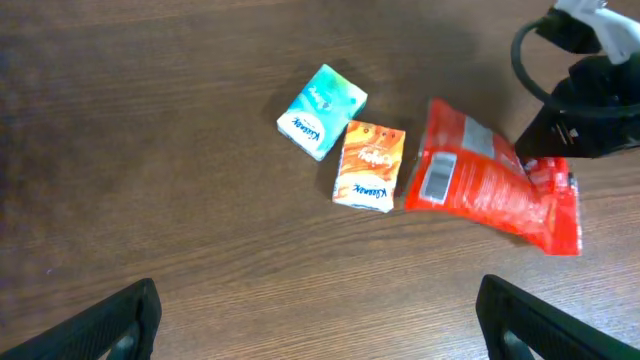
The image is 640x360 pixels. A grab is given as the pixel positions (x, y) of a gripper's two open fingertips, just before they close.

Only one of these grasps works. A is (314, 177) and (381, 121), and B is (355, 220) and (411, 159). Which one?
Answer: A

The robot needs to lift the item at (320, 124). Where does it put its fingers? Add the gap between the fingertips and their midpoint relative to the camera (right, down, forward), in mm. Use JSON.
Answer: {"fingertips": [[313, 175], [373, 121]], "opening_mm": 82, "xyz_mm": [23, -31, 312]}

